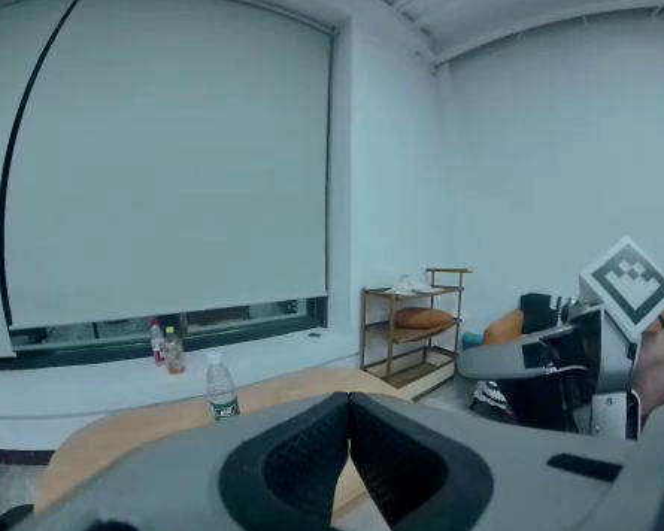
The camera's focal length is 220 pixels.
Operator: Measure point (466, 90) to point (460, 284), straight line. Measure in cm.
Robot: around 177.3 centimeters
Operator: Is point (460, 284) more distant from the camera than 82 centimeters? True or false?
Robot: true
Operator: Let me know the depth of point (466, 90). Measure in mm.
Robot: around 1580 millimeters
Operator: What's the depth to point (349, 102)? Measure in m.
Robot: around 1.231 meters
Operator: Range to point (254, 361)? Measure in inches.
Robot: around 40.5 inches
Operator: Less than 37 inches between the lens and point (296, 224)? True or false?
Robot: false
